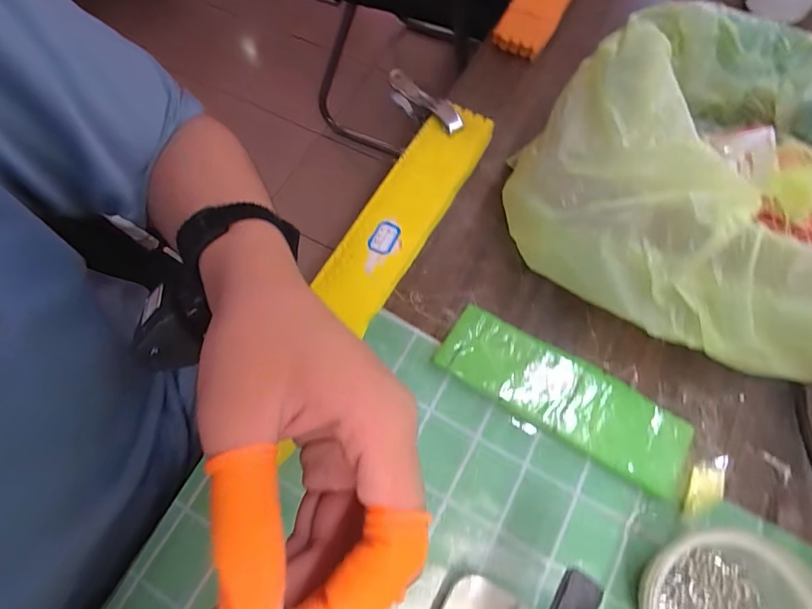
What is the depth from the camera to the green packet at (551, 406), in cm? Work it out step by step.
Edges: (450, 330), (687, 469)
Physical span parallel to the image plane: about 19.9 cm
Apparent span = sqrt((687 - 450)^2 + (469 - 330)^2) = 275 px
Focal length: about 440 px
Distance = focal length * physical span / apparent span = 440 * 19.9 / 275 = 31.8 cm
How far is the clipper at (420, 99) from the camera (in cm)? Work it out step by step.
Edges: (388, 78), (463, 127)
Physical span parallel to the image plane: about 9.0 cm
Apparent span = sqrt((463 - 388)^2 + (127 - 78)^2) = 90 px
Distance = focal length * physical span / apparent span = 440 * 9.0 / 90 = 44.0 cm
